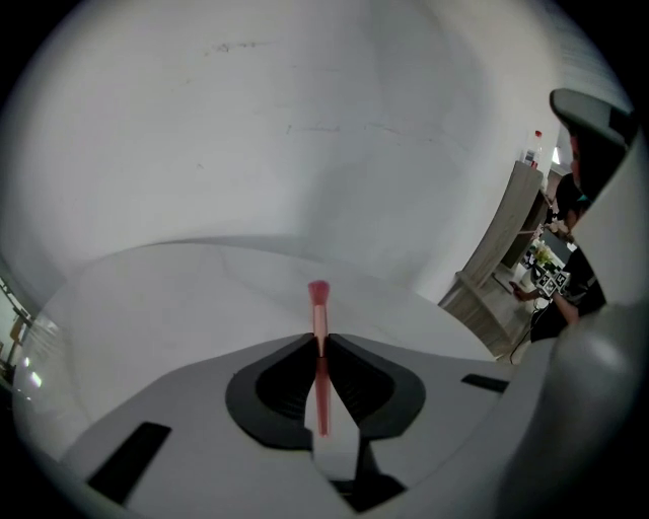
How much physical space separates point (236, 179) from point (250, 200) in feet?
0.14

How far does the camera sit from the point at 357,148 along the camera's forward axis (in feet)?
0.77

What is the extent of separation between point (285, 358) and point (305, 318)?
81mm

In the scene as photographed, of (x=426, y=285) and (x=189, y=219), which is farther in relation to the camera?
(x=426, y=285)

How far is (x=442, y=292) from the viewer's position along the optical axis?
30.11 inches

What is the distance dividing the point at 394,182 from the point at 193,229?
0.44m

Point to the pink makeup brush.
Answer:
[318, 304]

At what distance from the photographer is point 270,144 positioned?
8.07 inches

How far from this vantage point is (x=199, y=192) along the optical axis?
220mm

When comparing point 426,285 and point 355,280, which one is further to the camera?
point 426,285

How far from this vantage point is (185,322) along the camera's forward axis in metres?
0.13

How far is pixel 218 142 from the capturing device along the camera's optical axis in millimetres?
181

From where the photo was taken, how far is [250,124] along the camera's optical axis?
0.18 m

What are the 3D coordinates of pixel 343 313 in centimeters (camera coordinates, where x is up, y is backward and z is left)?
(-5.8, -15.7, -2.4)

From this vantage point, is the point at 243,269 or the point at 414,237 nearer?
the point at 243,269

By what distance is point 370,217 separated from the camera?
33.9 centimetres

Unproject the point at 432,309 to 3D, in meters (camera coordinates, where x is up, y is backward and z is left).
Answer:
(-0.062, -0.161, -0.139)

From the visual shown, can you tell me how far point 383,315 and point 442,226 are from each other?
0.45 metres
